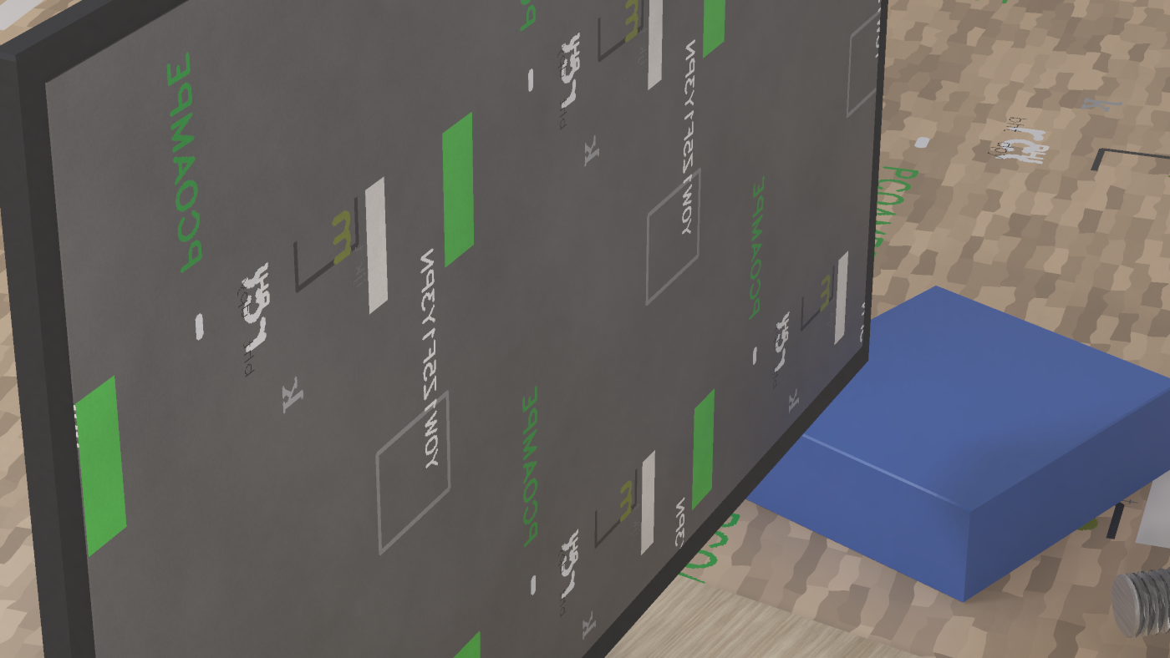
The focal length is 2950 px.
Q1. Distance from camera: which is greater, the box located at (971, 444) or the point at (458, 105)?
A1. The box located at (971, 444)

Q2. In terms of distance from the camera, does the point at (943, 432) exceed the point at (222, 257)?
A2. Yes

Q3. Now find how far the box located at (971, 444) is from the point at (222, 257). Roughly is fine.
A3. About 22 inches

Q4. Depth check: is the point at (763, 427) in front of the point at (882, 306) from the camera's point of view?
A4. Yes

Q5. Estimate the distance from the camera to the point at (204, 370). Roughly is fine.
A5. About 28 inches

